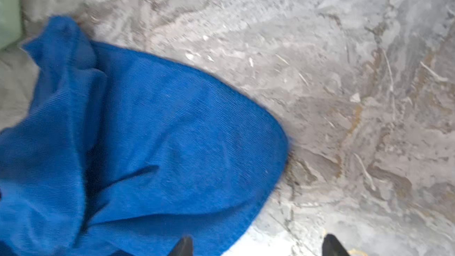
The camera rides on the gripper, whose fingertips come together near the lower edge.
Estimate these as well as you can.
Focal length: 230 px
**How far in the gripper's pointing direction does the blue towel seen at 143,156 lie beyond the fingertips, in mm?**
99 millimetres

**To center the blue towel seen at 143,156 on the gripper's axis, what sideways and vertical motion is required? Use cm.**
left: 9.2 centimetres, down: 2.8 centimetres

